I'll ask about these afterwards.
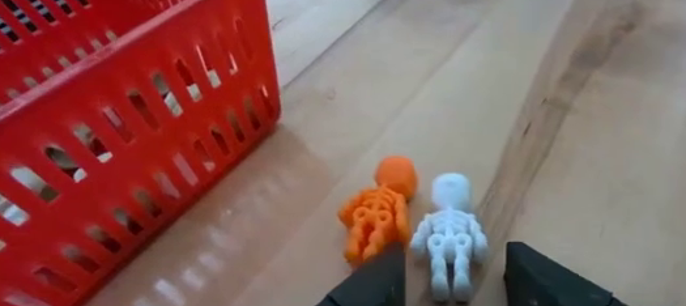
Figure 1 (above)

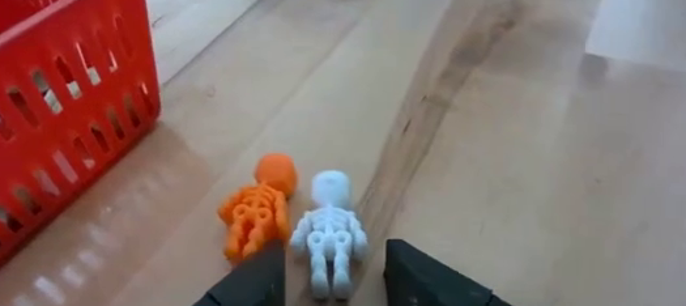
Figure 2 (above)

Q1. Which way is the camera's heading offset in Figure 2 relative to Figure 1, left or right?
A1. right

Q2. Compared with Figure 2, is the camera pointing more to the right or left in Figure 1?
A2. left

